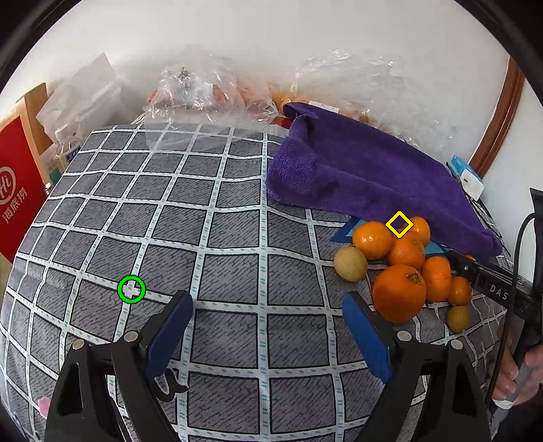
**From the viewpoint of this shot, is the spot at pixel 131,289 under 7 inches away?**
yes

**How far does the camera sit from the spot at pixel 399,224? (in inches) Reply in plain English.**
From the lens, the spot at pixel 399,224 is about 7.2 inches away.

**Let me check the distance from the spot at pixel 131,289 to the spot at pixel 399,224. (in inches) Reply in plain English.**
In the real scene, the spot at pixel 131,289 and the spot at pixel 399,224 are separated by 9.3 inches, point to point.

